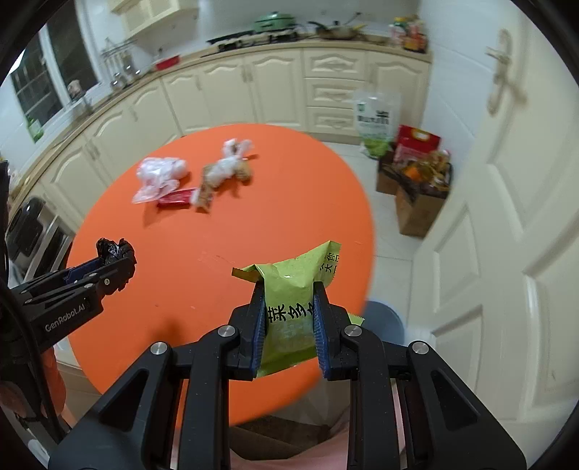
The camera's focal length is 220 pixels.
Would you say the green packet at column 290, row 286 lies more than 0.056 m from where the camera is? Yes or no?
Yes
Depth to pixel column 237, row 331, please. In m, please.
0.076 m
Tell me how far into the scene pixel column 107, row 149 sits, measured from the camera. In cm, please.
117.1 cm
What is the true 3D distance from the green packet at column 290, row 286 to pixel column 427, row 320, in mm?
765 mm
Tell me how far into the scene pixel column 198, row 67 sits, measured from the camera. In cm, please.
129.9 cm
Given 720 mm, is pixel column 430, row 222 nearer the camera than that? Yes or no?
No
